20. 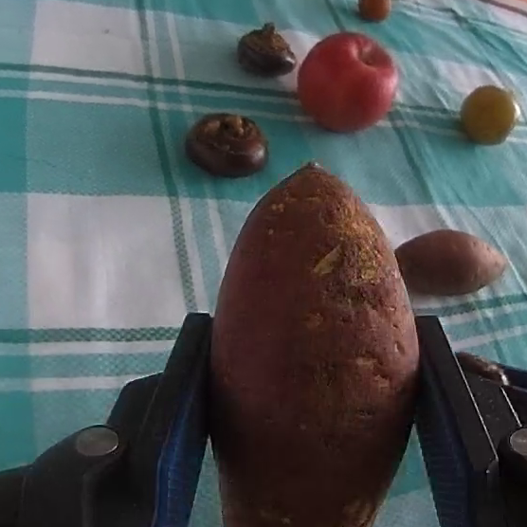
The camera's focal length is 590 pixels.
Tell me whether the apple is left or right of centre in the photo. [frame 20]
right

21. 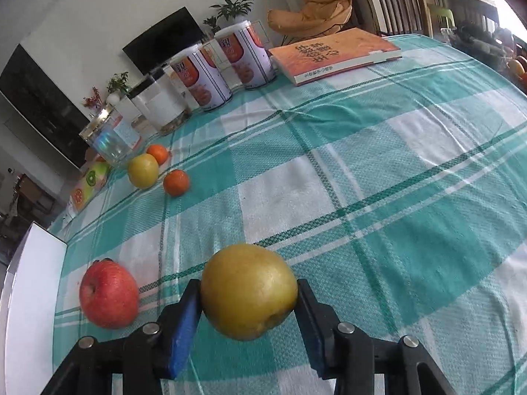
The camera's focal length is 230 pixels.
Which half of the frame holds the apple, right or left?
left

